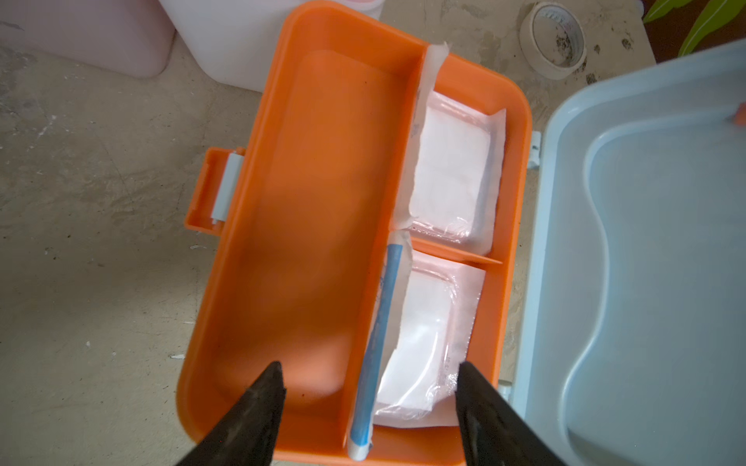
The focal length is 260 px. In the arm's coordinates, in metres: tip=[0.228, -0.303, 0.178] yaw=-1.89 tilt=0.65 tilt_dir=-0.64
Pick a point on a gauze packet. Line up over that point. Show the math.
Gauze packet: pixel (452, 169)
Spot straight below the gripper: (347, 336)
Gap right in the image ~ 0.067 m
Gap up in the image ~ 0.098 m
Image right, in the arm's axes = (cos(yaw), sin(yaw)) = (cos(-1.89), sin(-1.89)) = (-0.314, -0.949)
Image up, in the arm's axes = (-sin(yaw), cos(yaw)) = (0.949, -0.314)
Move = gap right * image right + gap up * image up = 0.067 * (-0.314, -0.949) + 0.098 * (0.949, -0.314) = (0.072, -0.094) m
New position = tip + move = (0.228, -0.303) + (0.072, -0.094) = (0.300, -0.397) m
Distance to move = sqrt(0.072**2 + (-0.094)**2) = 0.118 m
Lined up to begin with (within 0.02 m)? 0.118 >= 0.02, so no
